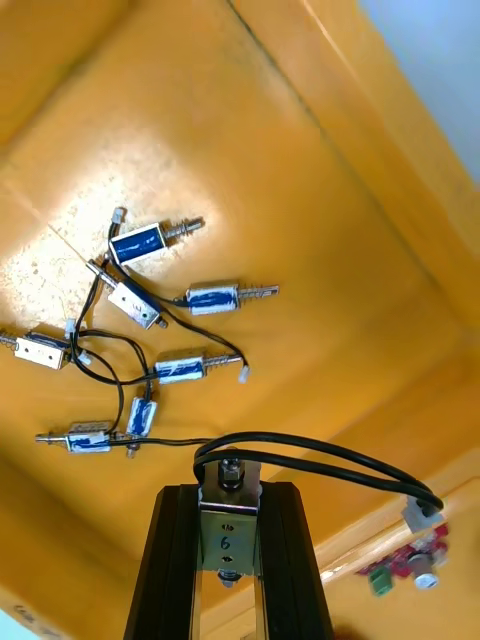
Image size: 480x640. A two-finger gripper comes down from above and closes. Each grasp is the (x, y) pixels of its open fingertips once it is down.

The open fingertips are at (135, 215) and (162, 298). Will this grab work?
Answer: No

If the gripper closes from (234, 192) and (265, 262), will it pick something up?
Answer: No

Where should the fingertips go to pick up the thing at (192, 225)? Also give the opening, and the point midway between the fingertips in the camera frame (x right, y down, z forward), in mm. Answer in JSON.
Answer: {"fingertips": [[146, 204], [169, 268]], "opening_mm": 38, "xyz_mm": [-42, -42, 226]}

